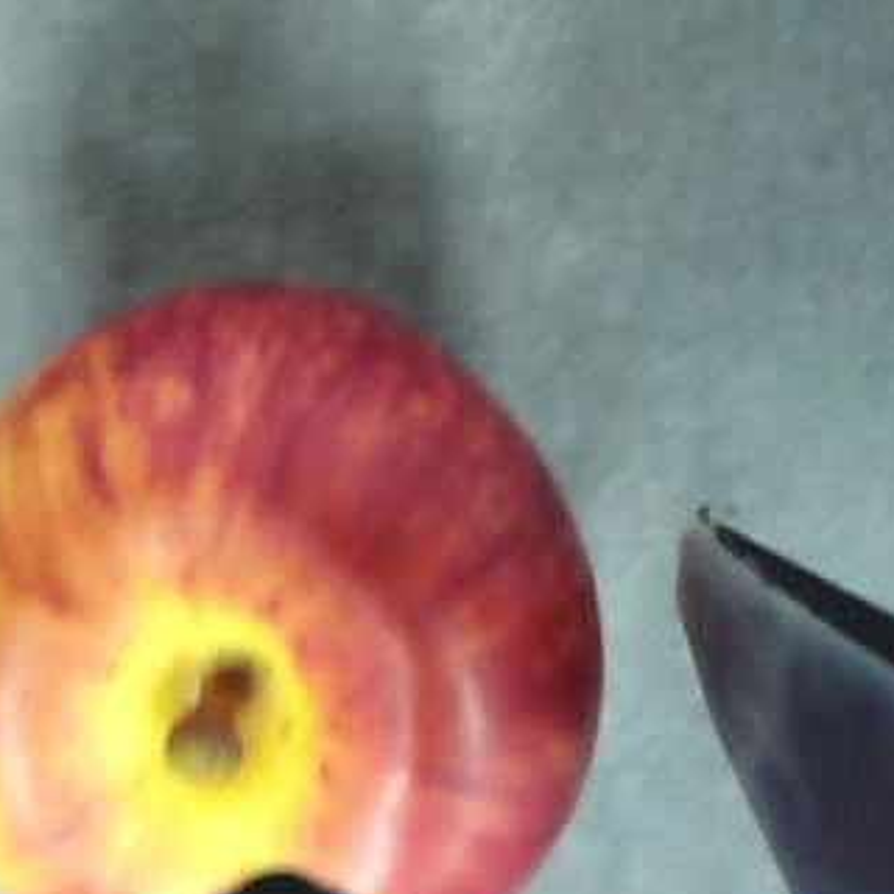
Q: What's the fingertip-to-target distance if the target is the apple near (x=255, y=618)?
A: About 20 millimeters.
